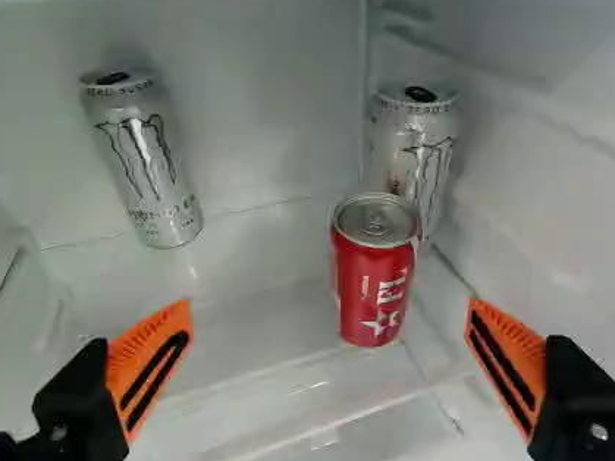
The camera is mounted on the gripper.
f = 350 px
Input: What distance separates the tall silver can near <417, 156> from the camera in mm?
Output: About 234 millimeters.
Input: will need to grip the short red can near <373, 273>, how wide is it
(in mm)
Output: About 47 millimeters.
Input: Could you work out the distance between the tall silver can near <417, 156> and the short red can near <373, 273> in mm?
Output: About 87 millimeters.
